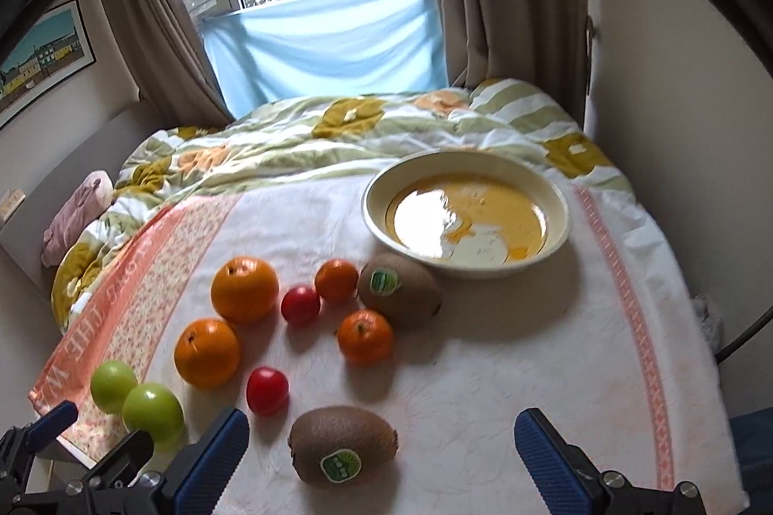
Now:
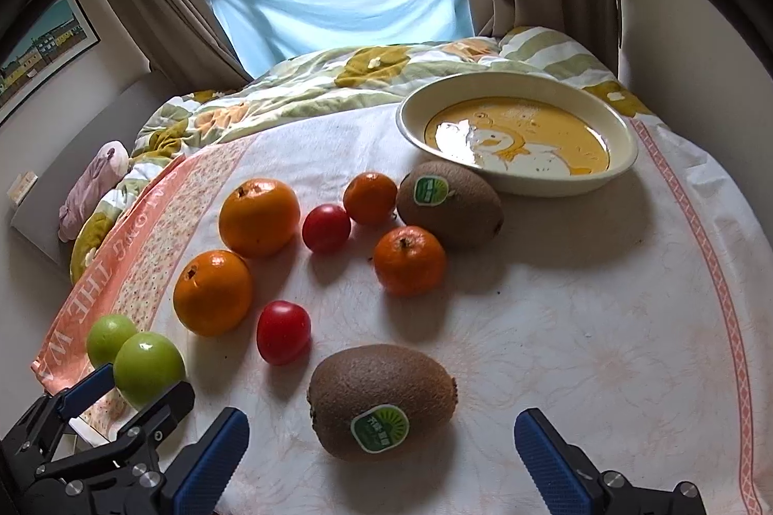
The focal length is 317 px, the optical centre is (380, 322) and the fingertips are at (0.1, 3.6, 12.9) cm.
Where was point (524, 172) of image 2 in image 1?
[465, 257]
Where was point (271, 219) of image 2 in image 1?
[256, 294]
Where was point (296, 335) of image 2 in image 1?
[277, 394]
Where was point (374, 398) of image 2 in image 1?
[337, 444]
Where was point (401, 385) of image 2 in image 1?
[355, 435]
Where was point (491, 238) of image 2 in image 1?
[432, 318]
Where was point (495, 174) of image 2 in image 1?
[438, 265]
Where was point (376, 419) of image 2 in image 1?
[338, 459]
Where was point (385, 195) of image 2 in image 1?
[348, 280]
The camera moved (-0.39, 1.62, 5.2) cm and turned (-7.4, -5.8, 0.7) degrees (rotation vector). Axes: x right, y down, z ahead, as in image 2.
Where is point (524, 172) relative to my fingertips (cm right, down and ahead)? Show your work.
In image 1: (465, 257)
Lens distortion: too large to triangulate
Depth ~ 19.4 cm
Right of the camera ~ 10.5 cm
Down from the camera ~ -10.9 cm
From the fingertips = (right, down, depth) - fingertips = (10.5, -10.9, 19.4) - (0.1, 3.6, 12.9) = (10.4, -14.5, 6.5) cm
If I closed now, would that point be between the fingertips? no
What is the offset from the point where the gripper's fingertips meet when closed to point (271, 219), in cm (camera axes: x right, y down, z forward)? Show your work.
In image 1: (256, 294)
Lens distortion: too large to triangulate
Depth ~ 19.0 cm
Right of the camera ~ -7.1 cm
Down from the camera ~ -6.7 cm
From the fingertips = (right, down, depth) - fingertips = (-7.1, -6.7, 19.0) - (0.1, 3.6, 12.9) = (-7.2, -10.3, 6.1) cm
If I closed now, would that point be between the fingertips? no
